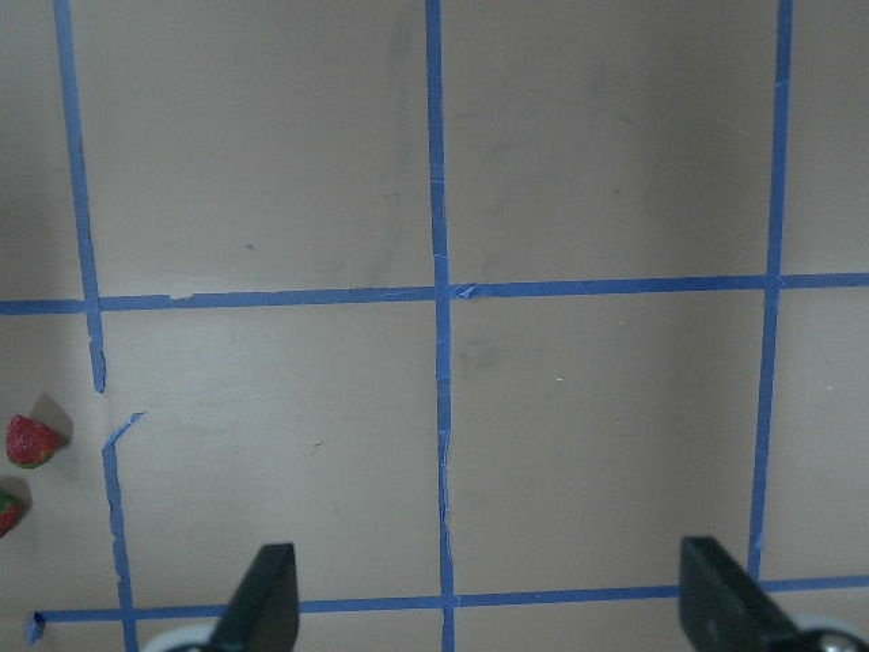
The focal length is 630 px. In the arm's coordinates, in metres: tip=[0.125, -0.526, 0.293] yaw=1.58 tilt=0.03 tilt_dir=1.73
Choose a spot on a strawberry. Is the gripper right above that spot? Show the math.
Strawberry: at (31, 442)
Going straight down, the gripper lands at: (443, 369)
Error right in the image: about -0.279 m
Error up in the image: about -0.039 m
Image right, in the arm's axes = (cos(yaw), sin(yaw)) = (cos(1.58), sin(1.58)) = (-0.009, 1.000)
Image up, in the arm's axes = (-sin(yaw), cos(yaw)) = (-1.000, -0.009)
Move = error right * image right + error up * image up = -0.279 * (-0.009, 1.000) + (-0.039) * (-1.000, -0.009) = (0.042, -0.279) m
Goal = tip + move = (0.125, -0.526) + (0.042, -0.279) = (0.167, -0.805) m
Length of the move = sqrt(0.042^2 + (-0.279)^2) = 0.282 m
Lined up (within 0.02 m)? 0.282 >= 0.02, so no
